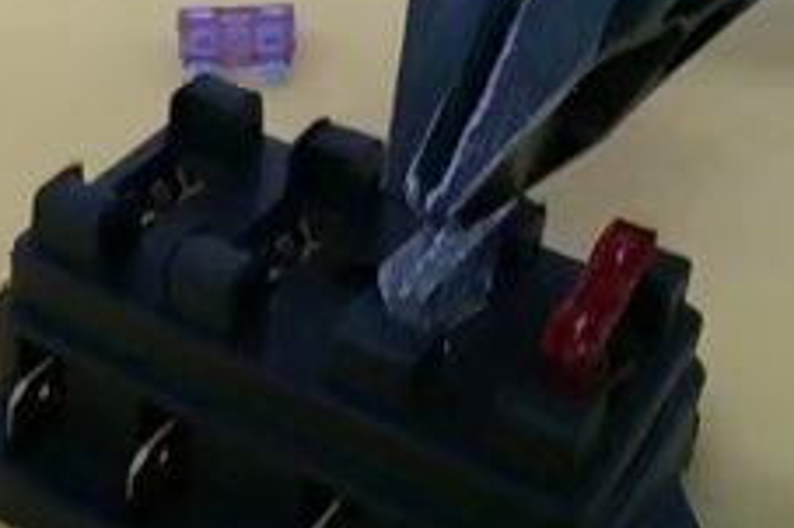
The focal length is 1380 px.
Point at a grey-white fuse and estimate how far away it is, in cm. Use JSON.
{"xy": [445, 274], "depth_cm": 12.3}
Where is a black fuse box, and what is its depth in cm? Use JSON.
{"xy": [274, 505], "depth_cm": 13.1}
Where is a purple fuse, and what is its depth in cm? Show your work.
Location: (239, 43)
Opposite edges: (180, 43), (295, 43)
Size in pixels = 295 - 180 = 115 px
Real size ~ 1.9 cm
Depth = focal length * real size / size in pixels = 1380 * 1.9 / 115 = 22.8 cm
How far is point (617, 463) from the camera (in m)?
0.120
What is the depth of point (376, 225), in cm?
13.7
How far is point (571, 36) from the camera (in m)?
0.114
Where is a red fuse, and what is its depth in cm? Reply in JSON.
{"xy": [606, 302], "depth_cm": 11.8}
